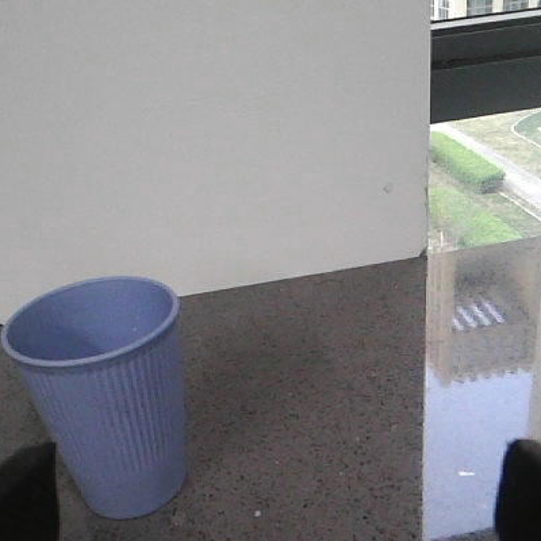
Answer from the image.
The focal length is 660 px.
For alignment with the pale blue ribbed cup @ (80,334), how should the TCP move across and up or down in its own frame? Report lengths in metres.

left by 0.105 m, then down by 0.063 m

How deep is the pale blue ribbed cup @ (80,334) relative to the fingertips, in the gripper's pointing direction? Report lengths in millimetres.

224 mm

